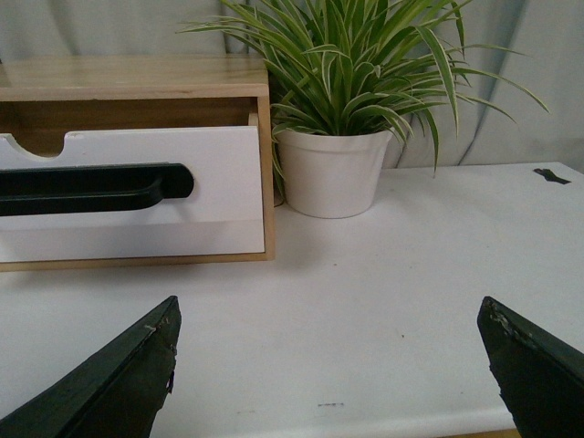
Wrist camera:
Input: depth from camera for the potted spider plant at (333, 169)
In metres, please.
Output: 0.495 m
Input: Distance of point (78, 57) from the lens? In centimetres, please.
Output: 53.0 cm
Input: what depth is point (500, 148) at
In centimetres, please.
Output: 71.4 cm
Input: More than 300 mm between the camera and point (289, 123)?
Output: Yes
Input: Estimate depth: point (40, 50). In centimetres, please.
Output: 53.9 cm
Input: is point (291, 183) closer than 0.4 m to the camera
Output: No
